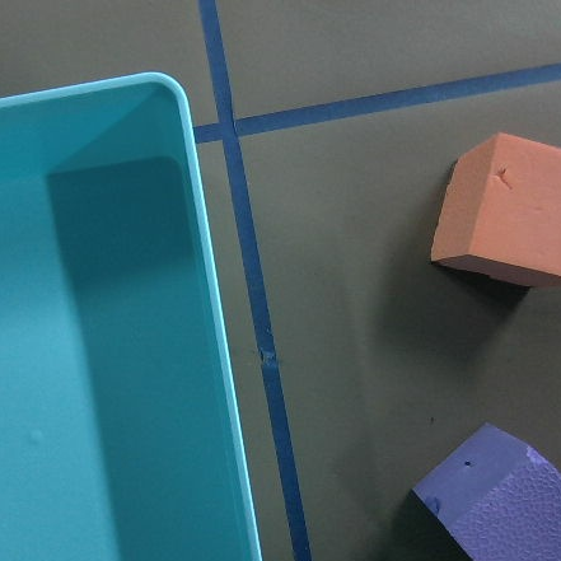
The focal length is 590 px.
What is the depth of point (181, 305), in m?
0.346
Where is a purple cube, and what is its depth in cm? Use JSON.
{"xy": [500, 499], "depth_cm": 29.2}
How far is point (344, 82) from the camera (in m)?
0.342
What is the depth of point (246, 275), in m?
0.347
